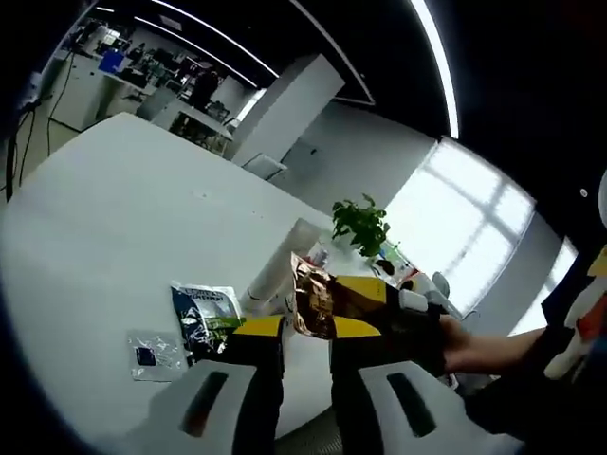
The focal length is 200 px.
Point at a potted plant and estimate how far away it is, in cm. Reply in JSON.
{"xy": [361, 223], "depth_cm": 104.0}
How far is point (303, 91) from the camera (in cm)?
254.1
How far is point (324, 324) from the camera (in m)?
0.136
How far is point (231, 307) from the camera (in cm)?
29.4
